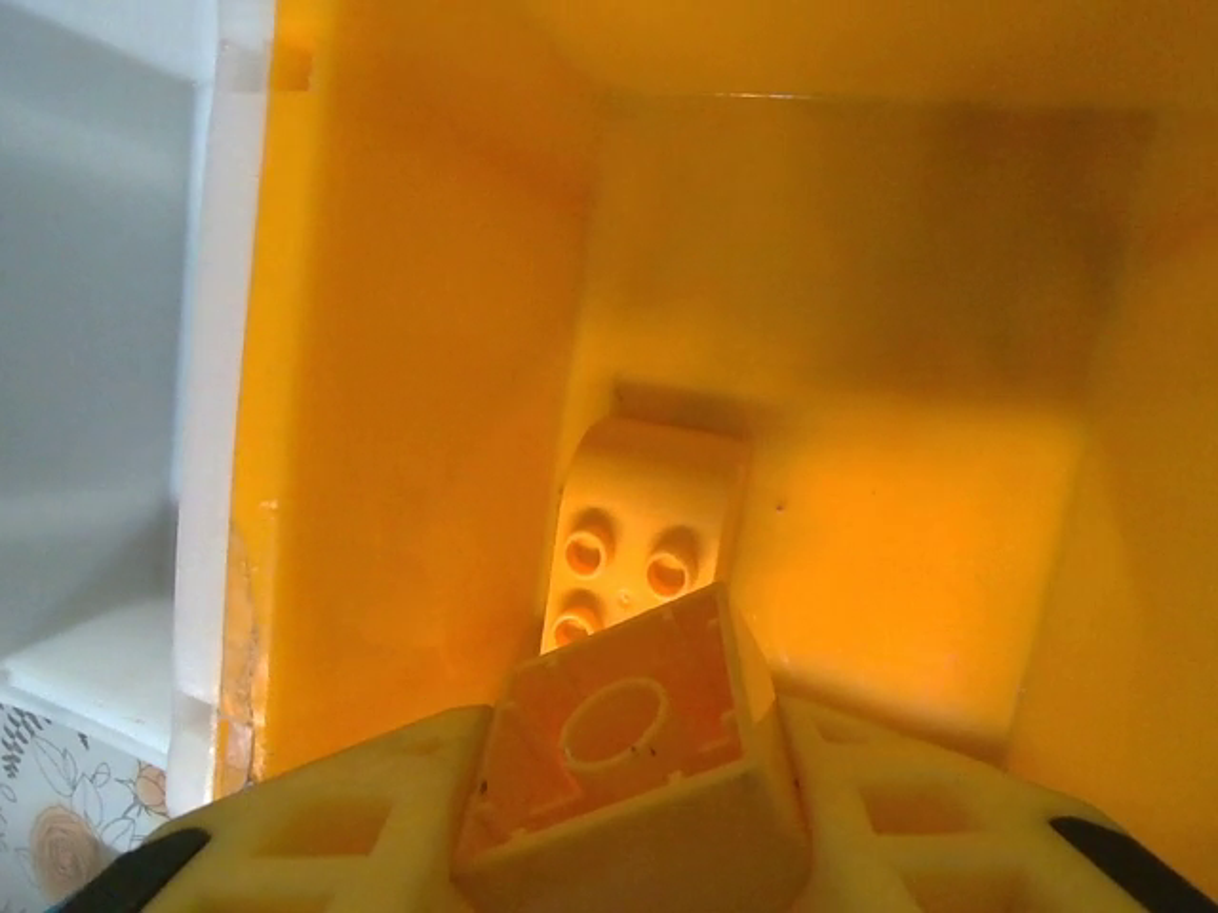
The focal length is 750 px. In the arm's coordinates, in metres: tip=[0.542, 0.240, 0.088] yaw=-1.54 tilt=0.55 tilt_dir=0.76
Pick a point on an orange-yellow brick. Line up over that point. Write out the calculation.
Orange-yellow brick: pixel (619, 761)
Spot straight below the gripper: (624, 738)
Error right in the image ≈ 0.008 m
Error up in the image ≈ 0.007 m (measured parallel to the ground, though from here the point appears below the landing spot)
Image right, in the arm's axes = (cos(yaw), sin(yaw)) = (cos(-1.54), sin(-1.54)) = (0.031, -1.000)
Image up, in the arm's axes = (-sin(yaw), cos(yaw)) = (1.000, 0.031)
Move = error right * image right + error up * image up = 0.008 * (0.031, -1.000) + 0.007 * (1.000, 0.031) = (0.007, -0.008) m
Target = tip + move = (0.542, 0.240) + (0.007, -0.008) = (0.549, 0.232) m
Length of the move = sqrt(0.007^2 + (-0.008)^2) = 0.011 m
Lined up before the move (within 0.02 m)? 0.011 < 0.02, so yes
